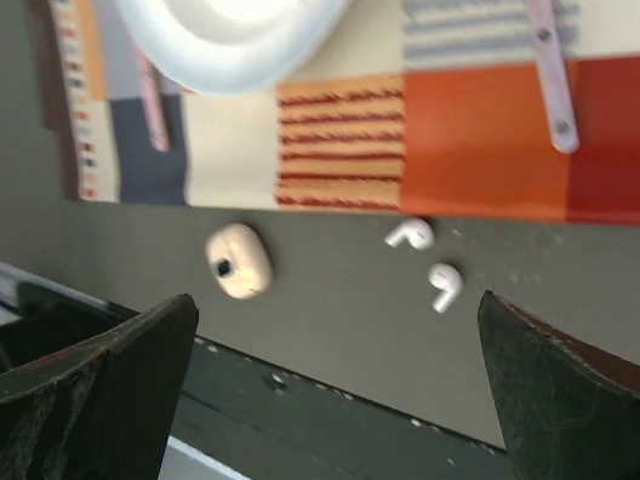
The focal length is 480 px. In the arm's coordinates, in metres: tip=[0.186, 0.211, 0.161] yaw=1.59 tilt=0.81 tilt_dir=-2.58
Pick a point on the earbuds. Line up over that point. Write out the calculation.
Earbuds: at (417, 234)
Spot straight below the gripper: (464, 228)
Gap right in the image ~ -0.026 m
Gap up in the image ~ -0.004 m
Image right, in the arm's axes = (cos(yaw), sin(yaw)) = (cos(1.59), sin(1.59)) = (-0.019, 1.000)
Image up, in the arm's axes = (-sin(yaw), cos(yaw)) = (-1.000, -0.019)
Move = gap right * image right + gap up * image up = -0.026 * (-0.019, 1.000) + (-0.004) * (-1.000, -0.019) = (0.004, -0.026) m
Goal = tip + move = (0.186, 0.211) + (0.004, -0.026) = (0.190, 0.185) m
Distance to move = sqrt(0.004**2 + (-0.026)**2) = 0.026 m
Lined up to begin with (within 0.02 m)? 0.026 >= 0.02, so no
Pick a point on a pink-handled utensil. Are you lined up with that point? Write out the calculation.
Pink-handled utensil: at (546, 43)
Spot straight below the gripper: (464, 228)
Gap right in the image ~ 0.039 m
Gap up in the image ~ 0.098 m
Image right, in the arm's axes = (cos(yaw), sin(yaw)) = (cos(1.59), sin(1.59)) = (-0.019, 1.000)
Image up, in the arm's axes = (-sin(yaw), cos(yaw)) = (-1.000, -0.019)
Move = gap right * image right + gap up * image up = 0.039 * (-0.019, 1.000) + 0.098 * (-1.000, -0.019) = (-0.099, 0.037) m
Goal = tip + move = (0.186, 0.211) + (-0.099, 0.037) = (0.087, 0.248) m
Distance to move = sqrt((-0.099)**2 + 0.037**2) = 0.106 m
Lined up (within 0.02 m)? 0.106 >= 0.02, so no
